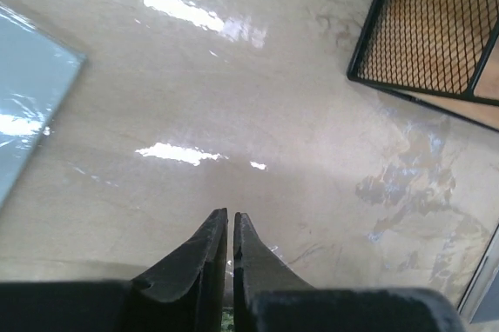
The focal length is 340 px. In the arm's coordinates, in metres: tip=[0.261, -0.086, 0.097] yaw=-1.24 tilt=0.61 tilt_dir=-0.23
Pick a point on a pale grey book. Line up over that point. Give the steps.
Pale grey book: at (20, 72)
Going straight down, the gripper lands at: (189, 158)
Gap right in the image ≈ -0.081 m
Gap up in the image ≈ 0.059 m
Image right, in the arm's axes = (cos(yaw), sin(yaw)) = (cos(-1.24), sin(-1.24)) = (0.325, -0.946)
Image up, in the arm's axes = (-sin(yaw), cos(yaw)) = (0.946, 0.325)
Move = gap right · image right + gap up · image up = -0.081 · (0.325, -0.946) + 0.059 · (0.946, 0.325) = (0.029, 0.096) m
Goal = tip + move = (0.261, -0.086) + (0.029, 0.096) = (0.290, 0.010) m
Length of the move = √(0.029² + 0.096²) = 0.100 m
Already lined up (within 0.02 m)? 0.100 ≥ 0.02, so no
